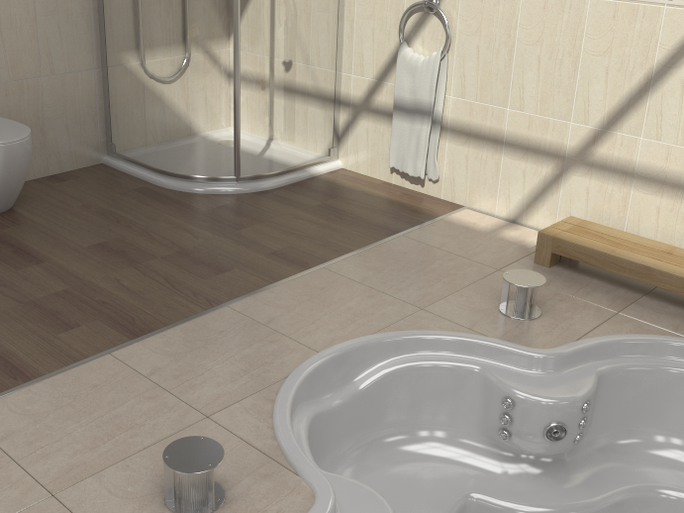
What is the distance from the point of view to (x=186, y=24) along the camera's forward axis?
395 cm

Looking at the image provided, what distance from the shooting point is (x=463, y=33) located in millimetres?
3939

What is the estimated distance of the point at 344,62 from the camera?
445cm

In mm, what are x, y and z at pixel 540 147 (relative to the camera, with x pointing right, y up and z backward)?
(854, 472, -3837)

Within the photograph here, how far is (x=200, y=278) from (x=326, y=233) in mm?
697

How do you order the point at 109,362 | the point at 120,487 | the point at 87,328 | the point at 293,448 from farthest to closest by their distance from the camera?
the point at 87,328 > the point at 109,362 > the point at 293,448 > the point at 120,487

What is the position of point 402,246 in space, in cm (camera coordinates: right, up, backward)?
(25, 4, -372)

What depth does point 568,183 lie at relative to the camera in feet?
12.5

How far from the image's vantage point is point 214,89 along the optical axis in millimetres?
4055

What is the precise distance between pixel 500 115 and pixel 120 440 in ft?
7.62

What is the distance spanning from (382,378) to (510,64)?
1.64 metres

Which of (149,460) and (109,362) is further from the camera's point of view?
(109,362)

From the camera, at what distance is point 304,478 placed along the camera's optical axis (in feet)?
7.39

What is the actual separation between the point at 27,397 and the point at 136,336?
46 centimetres

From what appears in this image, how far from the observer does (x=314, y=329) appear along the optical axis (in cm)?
301

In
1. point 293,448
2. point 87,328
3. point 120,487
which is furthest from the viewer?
point 87,328

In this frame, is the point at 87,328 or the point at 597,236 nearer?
the point at 87,328

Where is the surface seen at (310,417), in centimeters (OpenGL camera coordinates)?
(-10, -48, -264)

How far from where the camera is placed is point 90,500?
214cm

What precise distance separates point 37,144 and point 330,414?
2.33 meters

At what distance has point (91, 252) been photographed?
3519mm

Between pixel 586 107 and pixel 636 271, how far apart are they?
0.75 metres

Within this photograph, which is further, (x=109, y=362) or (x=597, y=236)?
(x=597, y=236)
